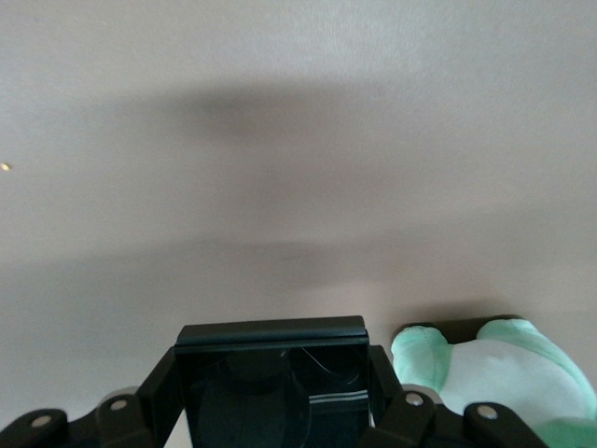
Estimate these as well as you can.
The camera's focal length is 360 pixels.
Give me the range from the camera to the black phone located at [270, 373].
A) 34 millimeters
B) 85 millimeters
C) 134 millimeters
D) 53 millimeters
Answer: C) 134 millimeters
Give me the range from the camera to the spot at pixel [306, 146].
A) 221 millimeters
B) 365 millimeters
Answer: A) 221 millimeters
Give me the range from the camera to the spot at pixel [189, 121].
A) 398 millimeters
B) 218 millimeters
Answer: B) 218 millimeters
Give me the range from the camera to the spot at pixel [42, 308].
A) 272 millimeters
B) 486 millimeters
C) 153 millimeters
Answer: A) 272 millimeters
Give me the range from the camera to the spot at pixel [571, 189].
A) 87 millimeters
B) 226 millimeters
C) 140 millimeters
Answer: B) 226 millimeters
